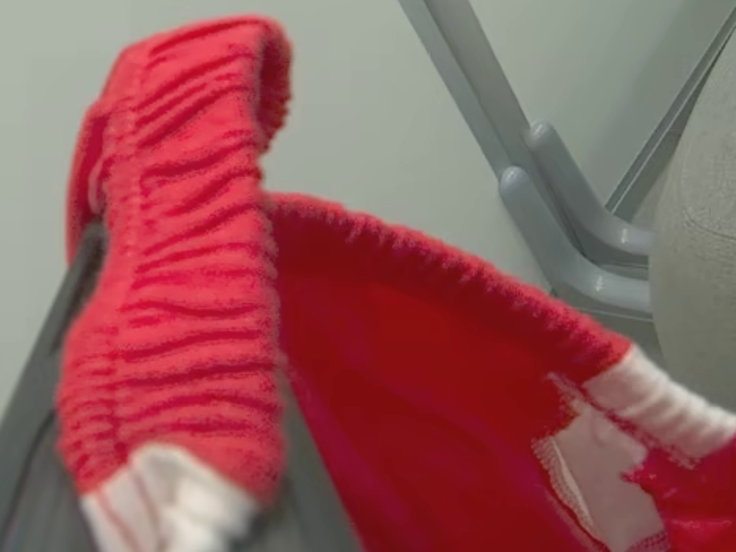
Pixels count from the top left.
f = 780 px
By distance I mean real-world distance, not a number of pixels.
Input: Distance of the spot at (x=388, y=85) relative to the spot at (x=700, y=251)? Tell me briefly.
Output: About 10 in, straight-line.
Input: quick check: the spot at (x=489, y=139) or the spot at (x=52, y=35) closer to cam? Tell me briefly.
Output: The spot at (x=52, y=35) is closer to the camera.
Input: Find the distance between the spot at (x=473, y=147) and the camera. Tell me briefly.
Output: Roughly 31 in.
